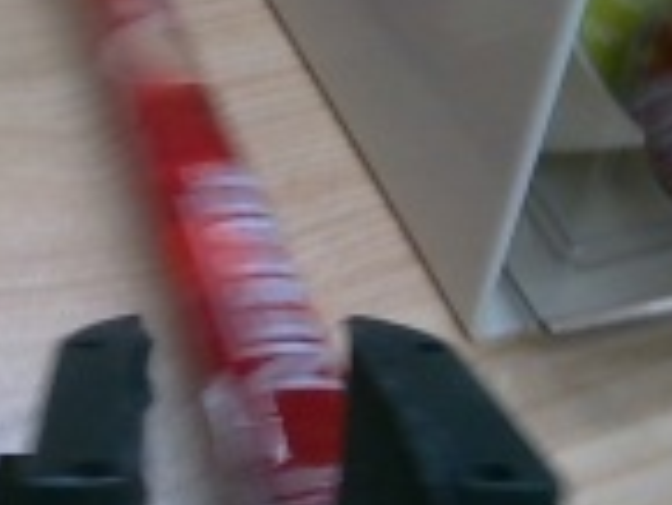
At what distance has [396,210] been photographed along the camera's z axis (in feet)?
0.551

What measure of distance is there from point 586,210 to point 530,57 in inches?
1.22

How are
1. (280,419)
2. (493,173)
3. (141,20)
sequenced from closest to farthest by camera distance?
(280,419), (493,173), (141,20)

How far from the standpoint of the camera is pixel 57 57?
6.82 inches

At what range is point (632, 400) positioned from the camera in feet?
0.520

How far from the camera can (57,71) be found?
171 millimetres

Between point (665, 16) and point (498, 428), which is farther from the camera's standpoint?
point (665, 16)

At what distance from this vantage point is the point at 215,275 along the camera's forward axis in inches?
5.16

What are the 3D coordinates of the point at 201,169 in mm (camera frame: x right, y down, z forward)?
(-20, -12, 148)

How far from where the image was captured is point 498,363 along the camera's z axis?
0.156 m

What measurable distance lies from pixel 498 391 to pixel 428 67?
4.8 cm

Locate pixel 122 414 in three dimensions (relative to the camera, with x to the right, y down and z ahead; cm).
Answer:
(-1.8, 1.4, 8.4)

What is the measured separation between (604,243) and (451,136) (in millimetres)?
27

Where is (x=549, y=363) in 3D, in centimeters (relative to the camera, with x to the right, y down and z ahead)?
(3.1, 1.7, 15.9)

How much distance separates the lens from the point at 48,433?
80mm

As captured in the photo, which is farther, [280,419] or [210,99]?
[210,99]

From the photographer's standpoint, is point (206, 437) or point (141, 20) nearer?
point (206, 437)

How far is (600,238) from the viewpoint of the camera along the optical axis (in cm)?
15.4

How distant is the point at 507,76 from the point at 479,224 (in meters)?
0.022

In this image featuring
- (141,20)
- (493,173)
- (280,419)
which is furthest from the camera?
(141,20)

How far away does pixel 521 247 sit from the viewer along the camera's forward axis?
16.0 centimetres

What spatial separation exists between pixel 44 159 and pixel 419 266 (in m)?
0.062
